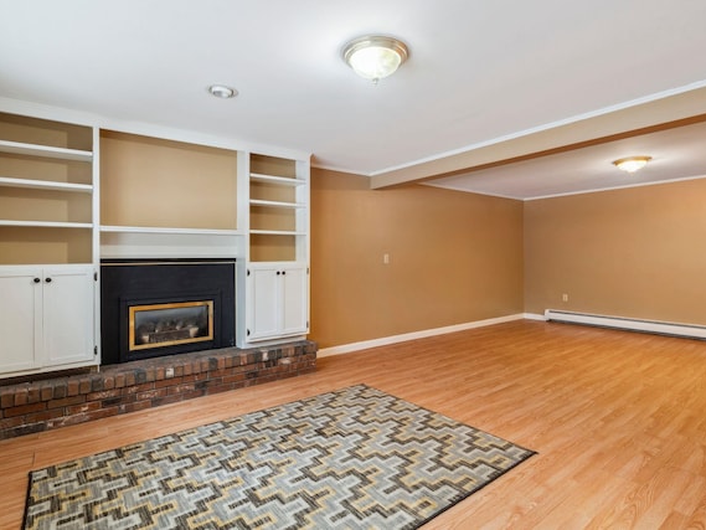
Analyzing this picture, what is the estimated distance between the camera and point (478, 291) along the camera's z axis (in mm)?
6662

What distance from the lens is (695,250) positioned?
5.59 meters

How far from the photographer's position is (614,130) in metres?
2.80

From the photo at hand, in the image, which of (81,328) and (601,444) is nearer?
(601,444)

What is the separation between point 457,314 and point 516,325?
4.07 feet

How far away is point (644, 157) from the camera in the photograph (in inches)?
170

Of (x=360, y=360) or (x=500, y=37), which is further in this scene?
(x=360, y=360)

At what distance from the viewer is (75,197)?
321 cm

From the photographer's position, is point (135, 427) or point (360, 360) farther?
point (360, 360)

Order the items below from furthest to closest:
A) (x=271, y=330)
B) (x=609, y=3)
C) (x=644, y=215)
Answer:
(x=644, y=215)
(x=271, y=330)
(x=609, y=3)

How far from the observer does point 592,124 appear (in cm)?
292

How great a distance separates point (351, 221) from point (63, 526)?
3.90 m

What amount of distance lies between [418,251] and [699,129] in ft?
10.8

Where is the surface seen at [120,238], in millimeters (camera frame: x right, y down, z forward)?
(-2026, -228, 3441)

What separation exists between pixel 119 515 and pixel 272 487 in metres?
0.72

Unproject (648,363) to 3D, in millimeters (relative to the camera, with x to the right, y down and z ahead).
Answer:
(3384, 1123, 4461)

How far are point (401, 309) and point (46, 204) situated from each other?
162 inches

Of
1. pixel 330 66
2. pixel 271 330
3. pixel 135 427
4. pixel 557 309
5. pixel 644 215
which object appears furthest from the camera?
pixel 557 309

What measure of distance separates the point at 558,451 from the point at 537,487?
1.64 feet

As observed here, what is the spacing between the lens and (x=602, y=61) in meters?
2.16

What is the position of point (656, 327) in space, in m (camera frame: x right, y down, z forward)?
(4.64, 0.95, 5.95)

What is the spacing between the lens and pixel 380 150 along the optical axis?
13.4 feet

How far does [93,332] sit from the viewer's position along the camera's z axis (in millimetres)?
3113
